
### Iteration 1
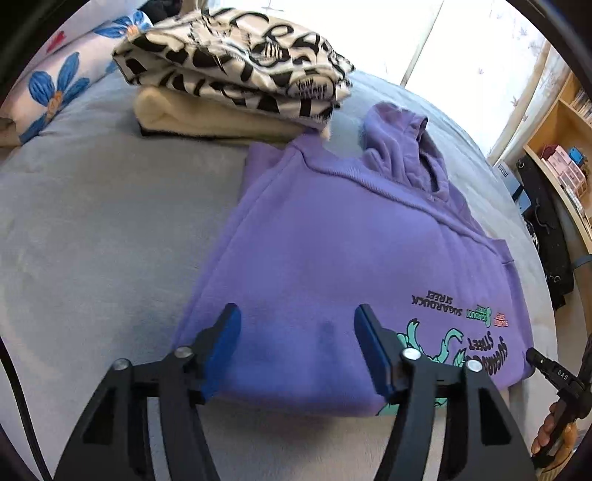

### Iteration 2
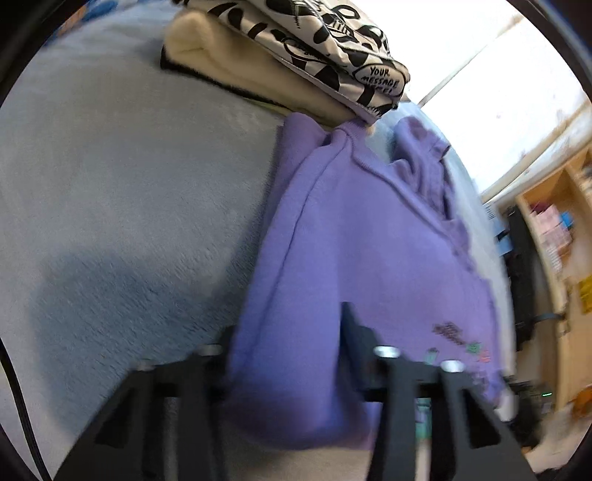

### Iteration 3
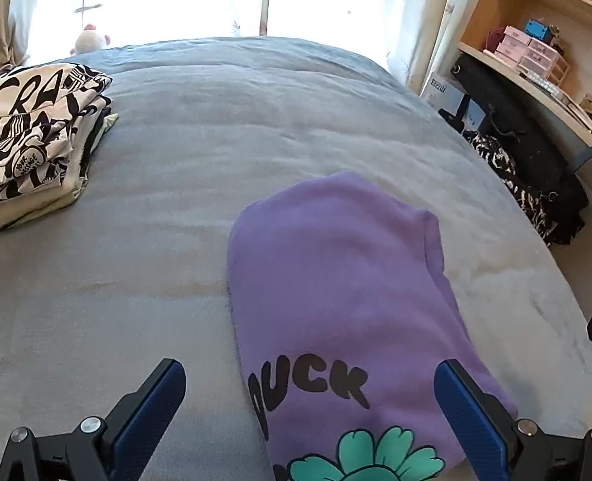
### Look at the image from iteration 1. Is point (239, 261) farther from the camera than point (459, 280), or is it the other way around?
point (459, 280)

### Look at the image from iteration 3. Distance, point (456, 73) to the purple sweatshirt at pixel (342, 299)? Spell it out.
one hundred twenty-four centimetres

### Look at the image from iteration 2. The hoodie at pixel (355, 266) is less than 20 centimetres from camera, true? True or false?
true

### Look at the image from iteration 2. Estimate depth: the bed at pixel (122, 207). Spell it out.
nine centimetres

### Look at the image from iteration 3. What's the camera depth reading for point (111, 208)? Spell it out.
thirty-three centimetres

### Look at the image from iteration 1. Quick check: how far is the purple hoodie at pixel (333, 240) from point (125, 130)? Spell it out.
thirty-two centimetres

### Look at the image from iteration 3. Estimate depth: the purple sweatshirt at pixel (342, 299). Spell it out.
twenty centimetres

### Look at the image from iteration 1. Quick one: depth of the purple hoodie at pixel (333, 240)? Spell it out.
eighteen centimetres

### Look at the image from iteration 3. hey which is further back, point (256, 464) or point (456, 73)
point (456, 73)

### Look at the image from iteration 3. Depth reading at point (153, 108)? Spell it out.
fifty centimetres

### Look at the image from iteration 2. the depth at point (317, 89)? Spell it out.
eighteen centimetres

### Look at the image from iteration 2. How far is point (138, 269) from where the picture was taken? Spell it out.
nine centimetres

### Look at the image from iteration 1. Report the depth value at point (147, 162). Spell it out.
twenty centimetres

